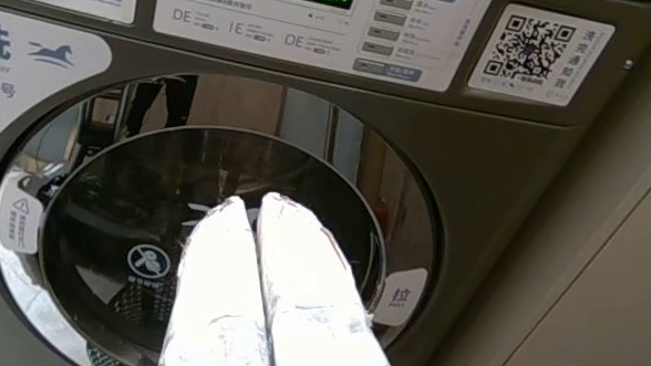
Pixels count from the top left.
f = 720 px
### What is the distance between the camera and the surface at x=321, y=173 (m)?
0.783 meters, roughly.

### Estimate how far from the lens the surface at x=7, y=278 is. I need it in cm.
Approximately 85.5 centimeters.

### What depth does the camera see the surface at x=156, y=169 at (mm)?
766 millimeters from the camera.

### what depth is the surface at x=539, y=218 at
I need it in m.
The camera is 0.919 meters from the surface at x=539, y=218.

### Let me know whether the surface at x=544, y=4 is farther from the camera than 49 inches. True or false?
false

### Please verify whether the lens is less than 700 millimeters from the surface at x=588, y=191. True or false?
false

